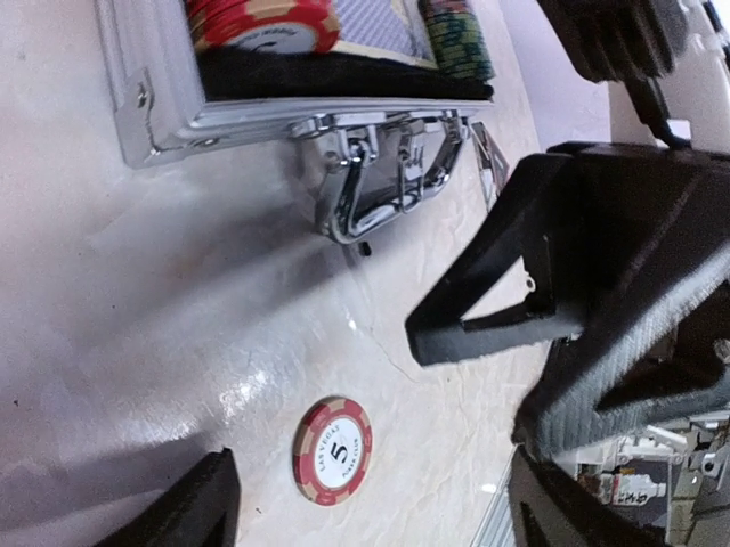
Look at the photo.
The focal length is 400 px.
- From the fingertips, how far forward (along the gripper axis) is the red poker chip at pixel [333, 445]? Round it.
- 3 cm
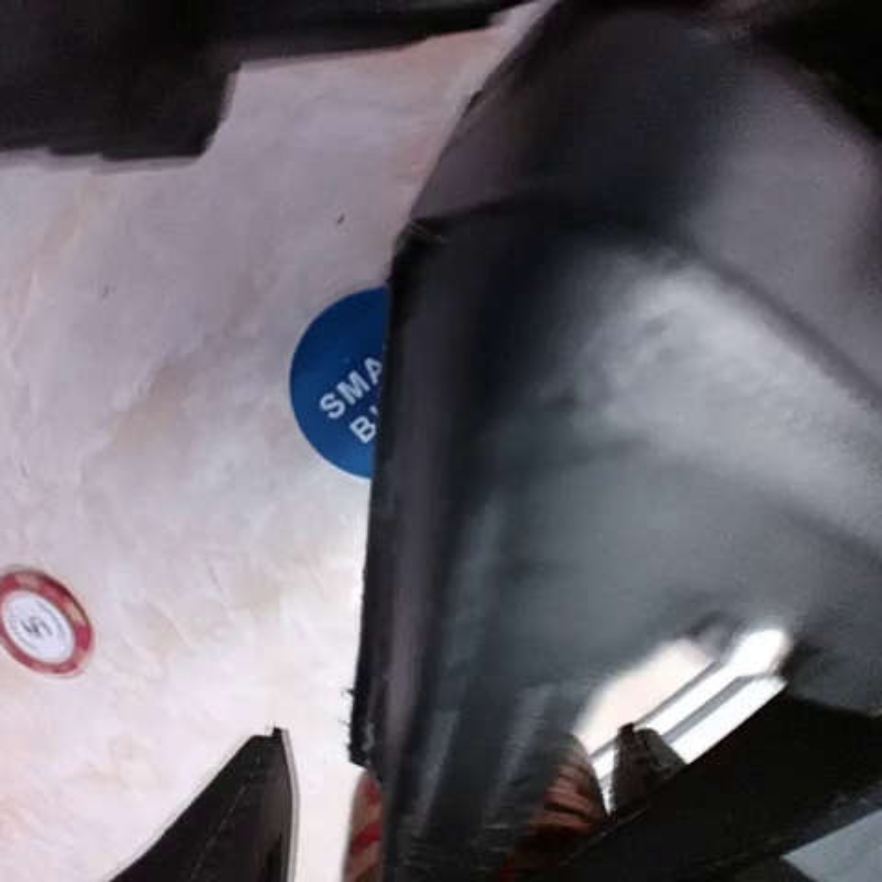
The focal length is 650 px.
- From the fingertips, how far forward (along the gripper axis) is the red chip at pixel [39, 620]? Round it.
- 7 cm
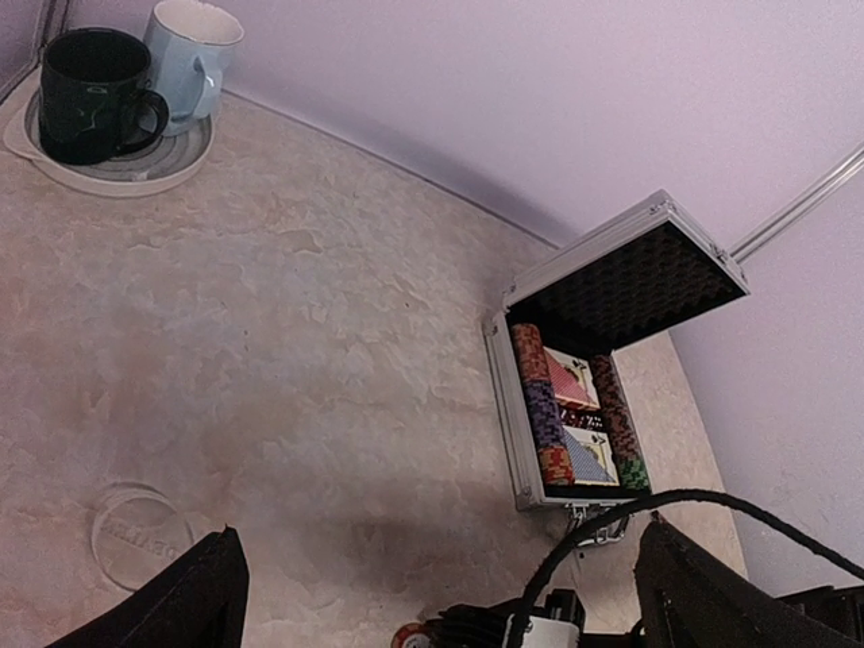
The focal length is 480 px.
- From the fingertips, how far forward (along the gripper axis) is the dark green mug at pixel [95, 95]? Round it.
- 23 cm
